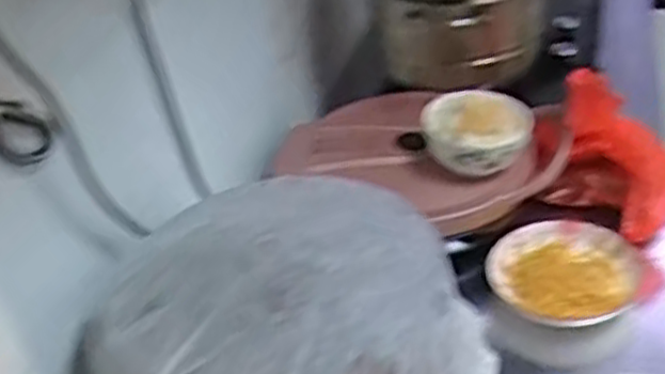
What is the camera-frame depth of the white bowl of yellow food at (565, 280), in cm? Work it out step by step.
Edges: (485, 273), (644, 273)
Physical size across the view: about 20.7 cm
Size in pixels = 644 - 485 = 159 px
Focal length: about 800 px
Depth = focal length * physical size / size in pixels = 800 * 20.7 / 159 = 104.2 cm
